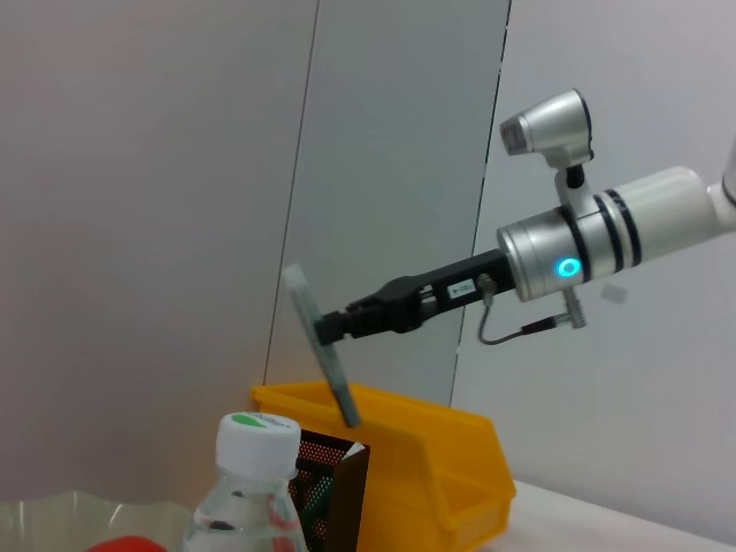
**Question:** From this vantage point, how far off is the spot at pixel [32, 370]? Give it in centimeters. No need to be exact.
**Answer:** ~47 cm

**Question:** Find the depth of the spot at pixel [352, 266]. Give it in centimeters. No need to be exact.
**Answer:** ~75 cm

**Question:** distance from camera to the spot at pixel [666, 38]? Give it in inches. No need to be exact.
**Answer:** ~34 in

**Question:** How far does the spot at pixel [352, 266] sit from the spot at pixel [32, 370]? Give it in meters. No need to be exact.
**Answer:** ~0.36 m

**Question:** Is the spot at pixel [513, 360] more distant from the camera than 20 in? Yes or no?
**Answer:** yes

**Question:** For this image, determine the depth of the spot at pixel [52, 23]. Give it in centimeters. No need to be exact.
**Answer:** ~44 cm

